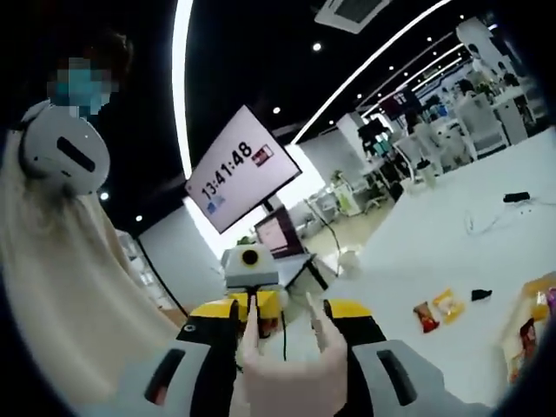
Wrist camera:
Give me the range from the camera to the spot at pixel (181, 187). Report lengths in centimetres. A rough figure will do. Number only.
378
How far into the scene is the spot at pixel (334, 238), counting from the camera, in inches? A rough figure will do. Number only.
138
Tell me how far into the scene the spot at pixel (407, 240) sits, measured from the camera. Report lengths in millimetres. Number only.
550
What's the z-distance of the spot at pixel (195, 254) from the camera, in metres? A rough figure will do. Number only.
3.98
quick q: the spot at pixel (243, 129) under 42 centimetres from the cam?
Nope
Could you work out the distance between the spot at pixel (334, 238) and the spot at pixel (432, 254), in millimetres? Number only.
3204
